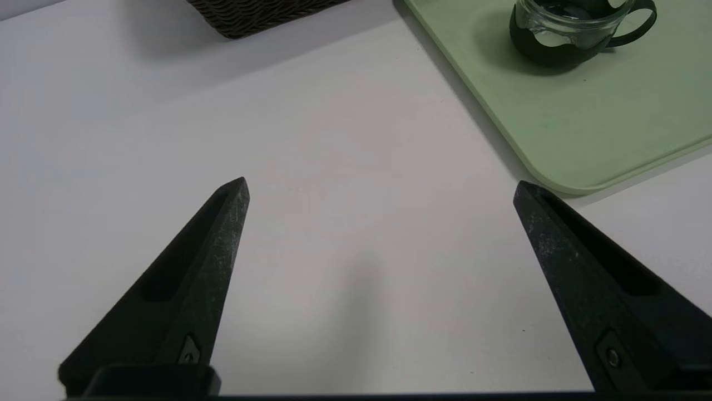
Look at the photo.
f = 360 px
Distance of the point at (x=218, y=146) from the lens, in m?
Roughly 0.286 m.
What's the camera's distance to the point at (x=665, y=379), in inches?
Roughly 2.4 in.
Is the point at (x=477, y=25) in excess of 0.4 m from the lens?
No.
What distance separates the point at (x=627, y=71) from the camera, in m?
Roughly 0.274 m.
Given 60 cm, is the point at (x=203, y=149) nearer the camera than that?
Yes.
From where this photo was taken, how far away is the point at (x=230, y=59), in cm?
Roughly 32.9 cm.
